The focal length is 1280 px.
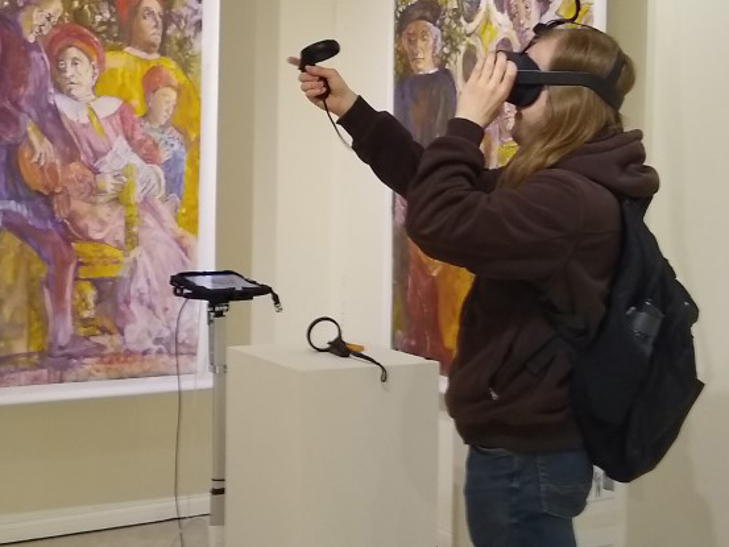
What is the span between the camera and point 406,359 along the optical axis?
2.94 metres

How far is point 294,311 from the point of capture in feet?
17.3

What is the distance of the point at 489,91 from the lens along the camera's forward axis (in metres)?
2.38

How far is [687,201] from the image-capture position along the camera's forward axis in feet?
12.6

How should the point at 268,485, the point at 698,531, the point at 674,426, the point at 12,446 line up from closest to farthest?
the point at 674,426 → the point at 268,485 → the point at 698,531 → the point at 12,446

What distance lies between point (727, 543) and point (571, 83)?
1.89 meters

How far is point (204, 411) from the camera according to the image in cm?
505

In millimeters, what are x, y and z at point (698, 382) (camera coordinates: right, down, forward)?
(603, 198, 2429)

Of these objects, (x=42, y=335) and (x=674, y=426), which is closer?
(x=674, y=426)

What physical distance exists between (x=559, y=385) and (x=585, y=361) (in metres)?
0.06

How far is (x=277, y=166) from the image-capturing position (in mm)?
5180

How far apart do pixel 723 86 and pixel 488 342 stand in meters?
1.66

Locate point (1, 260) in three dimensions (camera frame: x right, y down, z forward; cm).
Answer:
(-124, -4, 428)

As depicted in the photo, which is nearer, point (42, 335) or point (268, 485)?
point (268, 485)

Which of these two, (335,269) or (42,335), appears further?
(335,269)

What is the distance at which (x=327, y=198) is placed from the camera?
5311 millimetres

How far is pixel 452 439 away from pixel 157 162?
1.44 m

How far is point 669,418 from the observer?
7.85ft

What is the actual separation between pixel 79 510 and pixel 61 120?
150cm

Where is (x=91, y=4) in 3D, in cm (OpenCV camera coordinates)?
(-95, -94, 435)

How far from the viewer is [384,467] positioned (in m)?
2.85

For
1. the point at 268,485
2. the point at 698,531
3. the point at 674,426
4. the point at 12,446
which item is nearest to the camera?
the point at 674,426

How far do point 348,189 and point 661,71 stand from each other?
163 cm
